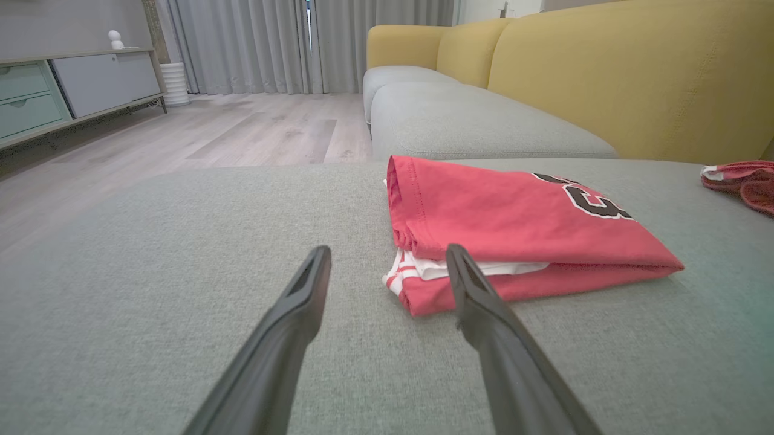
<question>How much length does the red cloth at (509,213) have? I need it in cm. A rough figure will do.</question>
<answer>Probably 22 centimetres.</answer>
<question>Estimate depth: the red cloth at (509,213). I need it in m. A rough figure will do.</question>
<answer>Its depth is about 0.24 metres.</answer>
